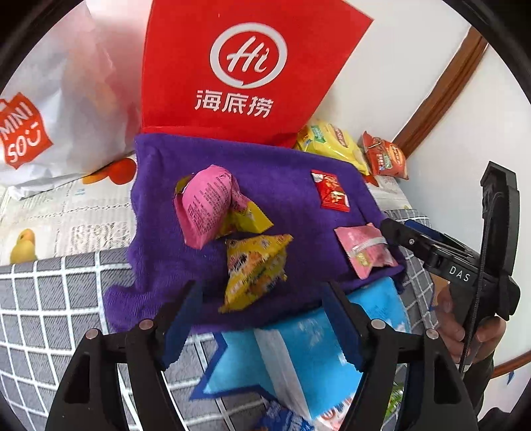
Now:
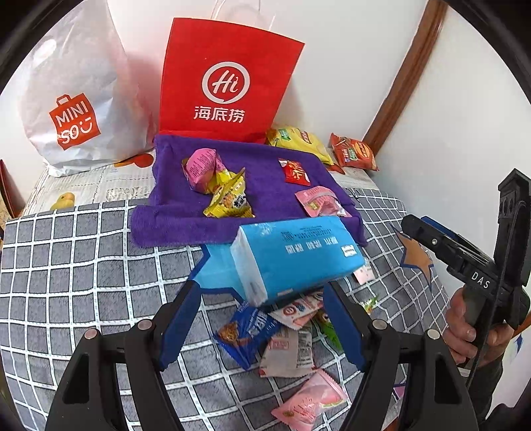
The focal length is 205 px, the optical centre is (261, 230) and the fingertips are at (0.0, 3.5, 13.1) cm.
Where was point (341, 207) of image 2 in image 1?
[388, 253]
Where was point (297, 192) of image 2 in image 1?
[338, 228]
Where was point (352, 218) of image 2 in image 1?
[398, 267]
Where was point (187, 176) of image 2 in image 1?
[183, 216]
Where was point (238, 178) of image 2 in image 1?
[274, 246]
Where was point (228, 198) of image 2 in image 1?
[259, 282]
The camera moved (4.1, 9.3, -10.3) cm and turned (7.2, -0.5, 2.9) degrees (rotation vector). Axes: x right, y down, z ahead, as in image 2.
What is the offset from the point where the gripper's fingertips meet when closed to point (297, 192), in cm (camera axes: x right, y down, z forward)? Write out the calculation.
Same point in image 1: (338, 228)
Lens distortion: small
Without the rotation = (338, 228) rotated by (-7.2, 0.5, -2.9) degrees = (341, 250)
Parallax in y = 250 - 192 = 58 px
Pixels from centre = 250 - 230 = 20 px
Depth = (focal length * move down - pixels from centre * move ahead) / parallax = (205 * 9.3 - 20 * (-10.3)) / 58 = (1906.5 - (-206)) / 58 = 2112.5 / 58 = 36.4 cm
Right of the camera = (x - centre x) * depth / focal length = (297 - 261) * 36.4 / 205 = 6.4 cm
Down from the camera = (y - centre y) * depth / focal length = (192 - 230) * 36.4 / 205 = -6.7 cm
From the fingertips = (right, down, depth) - fingertips = (6.4, -6.7, 36.4) - (0.0, 3.5, 13.1) = (6.4, -10.2, 23.3) cm
Is that point where the fingertips would close? no
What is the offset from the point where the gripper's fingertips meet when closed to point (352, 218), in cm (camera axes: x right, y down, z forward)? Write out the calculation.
Same point in image 1: (398, 267)
Lens distortion: too large to triangulate
Estimated depth ≈ 33.0 cm
Right of the camera ≈ 15.8 cm
Down from the camera ≈ -2.1 cm
From the fingertips = (right, down, depth) - fingertips = (15.8, -2.1, 33.0) - (0.0, 3.5, 13.1) = (15.8, -5.6, 19.9) cm
Is that point where the fingertips would close? no
